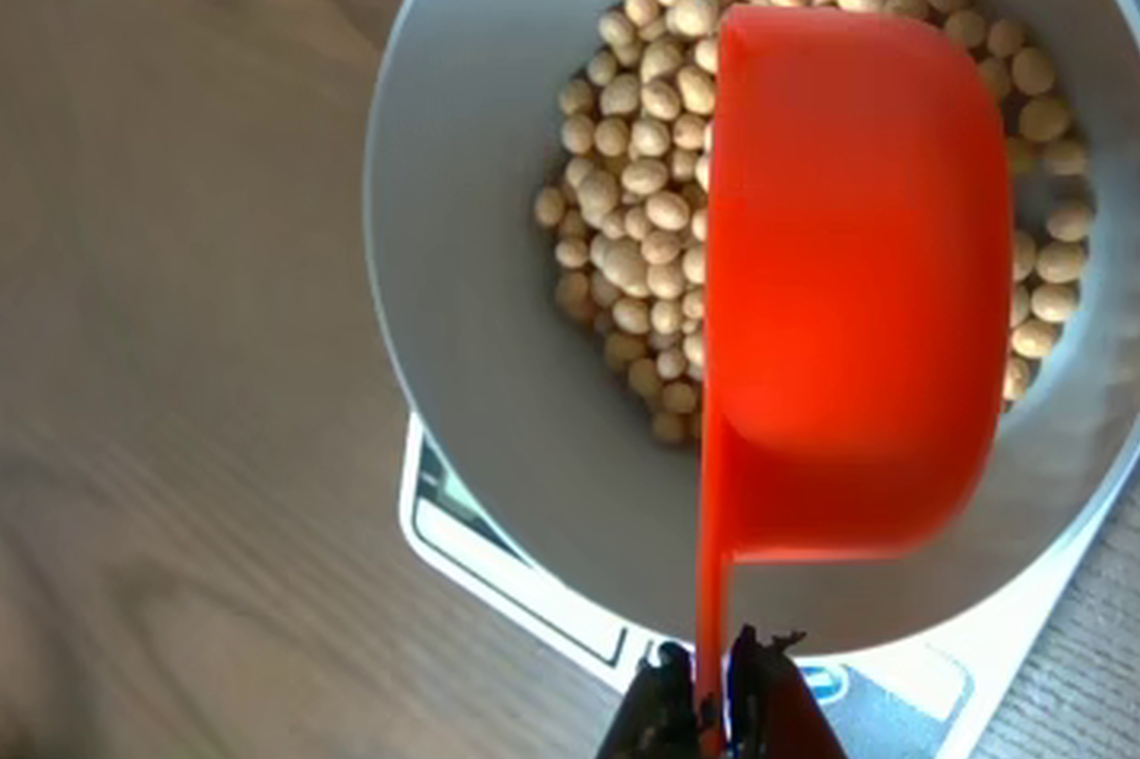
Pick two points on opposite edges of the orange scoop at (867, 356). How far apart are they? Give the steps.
Real span ≈ 3.1 cm
Opposite edges: (707, 351), (1002, 362)
Span in pixels = √((1002 - 707)² + (362 - 351)²) = 295 px
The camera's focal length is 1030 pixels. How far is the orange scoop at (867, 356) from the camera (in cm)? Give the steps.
Depth = focal length · real span / span in pixels = 1030 · 3.1 / 295 = 10.8 cm
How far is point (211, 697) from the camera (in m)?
0.361
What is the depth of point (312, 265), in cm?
29.0
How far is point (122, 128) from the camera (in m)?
0.315
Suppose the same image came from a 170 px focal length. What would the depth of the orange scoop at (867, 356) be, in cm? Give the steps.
Depth = focal length · real span / span in pixels = 170 · 3.1 / 295 = 1.8 cm
